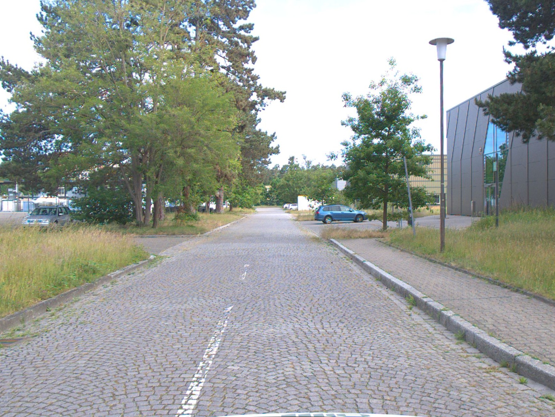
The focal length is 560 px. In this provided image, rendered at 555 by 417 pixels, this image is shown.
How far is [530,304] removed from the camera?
25.9 ft

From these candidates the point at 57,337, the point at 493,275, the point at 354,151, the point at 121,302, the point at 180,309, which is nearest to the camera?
the point at 57,337

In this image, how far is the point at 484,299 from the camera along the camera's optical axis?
849cm

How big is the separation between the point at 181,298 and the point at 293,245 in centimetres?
1205

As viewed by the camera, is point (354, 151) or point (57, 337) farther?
point (354, 151)

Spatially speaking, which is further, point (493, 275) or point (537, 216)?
point (537, 216)

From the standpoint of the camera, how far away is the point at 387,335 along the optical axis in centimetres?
689

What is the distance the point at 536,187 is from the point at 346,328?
33601 millimetres

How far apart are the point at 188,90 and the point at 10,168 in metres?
13.9

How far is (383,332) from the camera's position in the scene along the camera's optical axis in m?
6.97

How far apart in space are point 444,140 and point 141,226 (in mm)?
20552

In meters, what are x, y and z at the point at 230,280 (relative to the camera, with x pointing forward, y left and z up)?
(11.35, 0.95, -1.39)

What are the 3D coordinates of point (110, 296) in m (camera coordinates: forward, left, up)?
(10.38, 3.05, -1.54)

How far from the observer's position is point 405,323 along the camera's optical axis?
7.66 metres

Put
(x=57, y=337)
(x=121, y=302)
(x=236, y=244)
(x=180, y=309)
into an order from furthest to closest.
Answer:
(x=236, y=244) > (x=121, y=302) > (x=180, y=309) > (x=57, y=337)

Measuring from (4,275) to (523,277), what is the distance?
353 inches

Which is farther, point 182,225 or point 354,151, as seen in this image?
point 182,225

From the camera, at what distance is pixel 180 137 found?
88.8ft

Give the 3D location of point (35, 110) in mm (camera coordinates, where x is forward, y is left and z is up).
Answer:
(31188, 13263, 5110)

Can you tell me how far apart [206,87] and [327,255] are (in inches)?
628

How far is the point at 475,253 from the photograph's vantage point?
1290cm

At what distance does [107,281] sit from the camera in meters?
12.4

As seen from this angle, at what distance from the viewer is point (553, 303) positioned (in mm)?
7824
